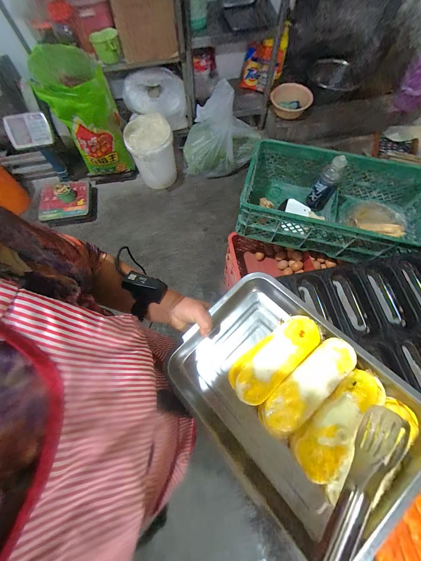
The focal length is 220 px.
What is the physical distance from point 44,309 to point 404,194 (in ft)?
3.905

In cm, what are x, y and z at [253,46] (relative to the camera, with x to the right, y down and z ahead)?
(29.4, -159.0, 150.3)

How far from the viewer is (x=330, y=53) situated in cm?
186.7

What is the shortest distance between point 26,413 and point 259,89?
7.697 ft

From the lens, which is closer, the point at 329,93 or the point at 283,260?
the point at 283,260

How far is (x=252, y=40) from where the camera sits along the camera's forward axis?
144.5 centimetres

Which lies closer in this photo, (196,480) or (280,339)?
(280,339)

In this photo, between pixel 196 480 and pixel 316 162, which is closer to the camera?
pixel 316 162

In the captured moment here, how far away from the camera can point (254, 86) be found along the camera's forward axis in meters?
1.739

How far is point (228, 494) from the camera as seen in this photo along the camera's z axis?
3.457 feet

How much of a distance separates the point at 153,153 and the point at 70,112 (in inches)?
17.34

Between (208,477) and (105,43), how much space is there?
86.07 inches

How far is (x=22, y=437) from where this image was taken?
161 millimetres

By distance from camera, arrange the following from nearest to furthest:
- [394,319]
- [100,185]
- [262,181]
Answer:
[394,319], [262,181], [100,185]

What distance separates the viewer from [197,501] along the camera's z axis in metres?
1.083

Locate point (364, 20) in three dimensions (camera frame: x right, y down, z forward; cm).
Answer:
(117.2, -198.1, 168.7)

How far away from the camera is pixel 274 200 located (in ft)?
3.091

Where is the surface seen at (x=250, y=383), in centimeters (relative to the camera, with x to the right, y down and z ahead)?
(5.8, 15.1, 32.6)

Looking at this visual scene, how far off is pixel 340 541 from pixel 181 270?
1.346 metres

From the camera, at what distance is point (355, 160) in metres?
0.803

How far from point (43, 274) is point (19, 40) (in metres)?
1.599

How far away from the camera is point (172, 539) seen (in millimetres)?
992

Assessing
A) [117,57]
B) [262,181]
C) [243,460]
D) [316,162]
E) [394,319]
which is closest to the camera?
[243,460]
